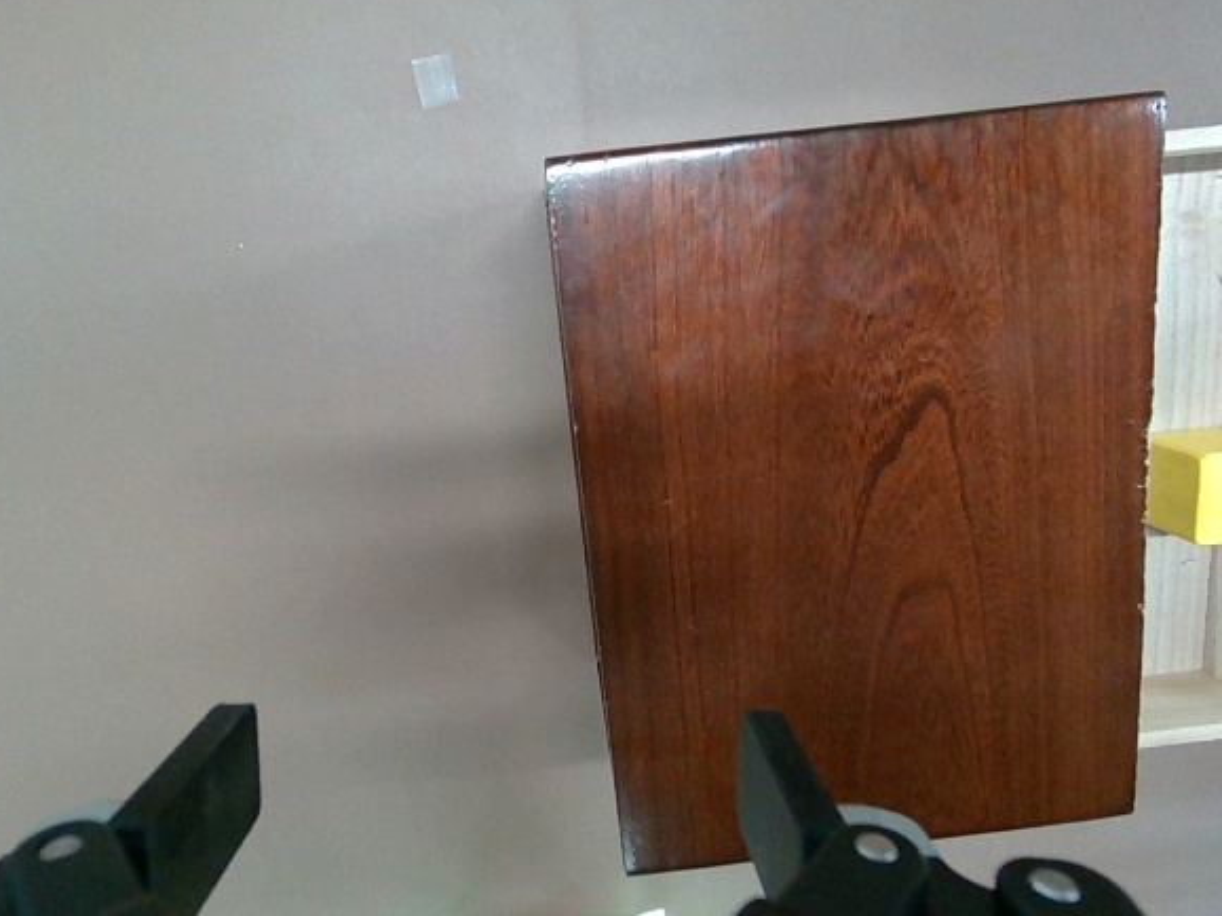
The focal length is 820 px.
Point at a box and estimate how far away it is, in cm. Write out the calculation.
Pixel: (864, 475)
Edges: (580, 517), (1145, 456)
Span in the image = √((1145 − 580)² + (517 − 456)²) = 568 px
Actual span ≈ 25.4 cm
Depth = focal length × actual span ÷ span in the image = 820 × 25.4 ÷ 568 = 36.7 cm
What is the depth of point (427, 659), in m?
0.602
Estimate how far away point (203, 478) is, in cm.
57.0
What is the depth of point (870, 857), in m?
0.102
